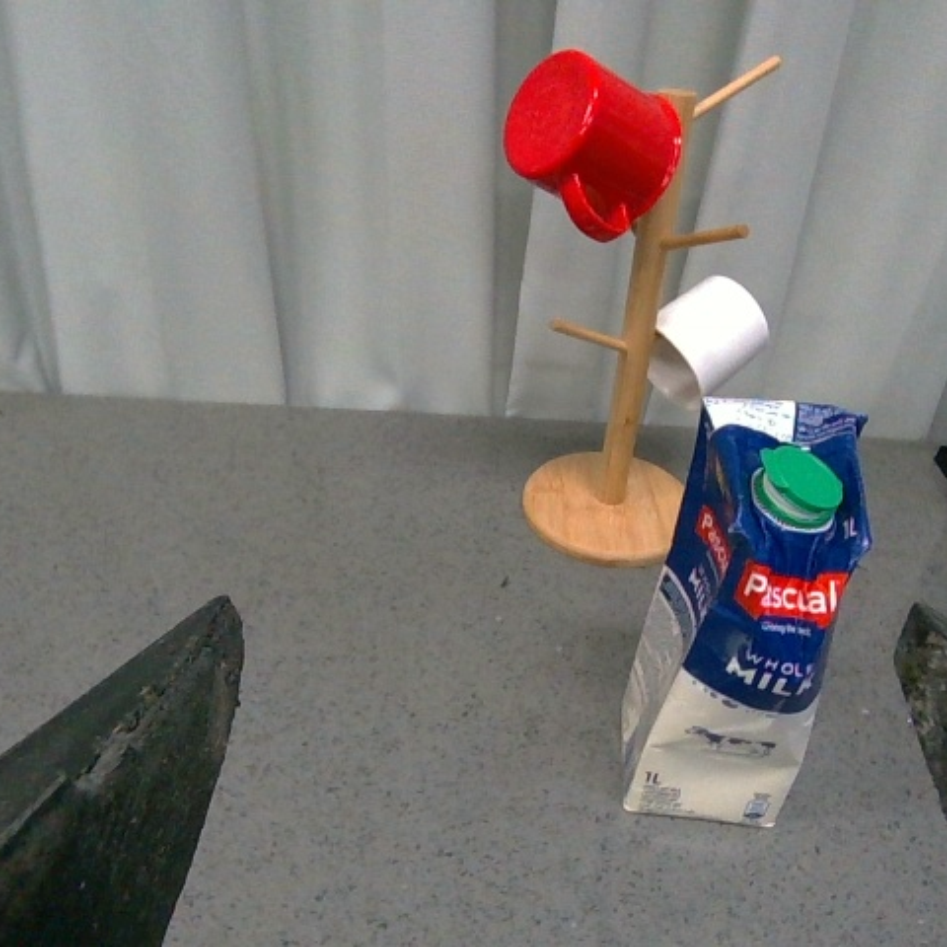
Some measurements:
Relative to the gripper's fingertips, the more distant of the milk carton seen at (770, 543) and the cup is the cup.
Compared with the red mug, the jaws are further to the left in the image.
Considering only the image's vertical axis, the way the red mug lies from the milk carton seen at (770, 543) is up.
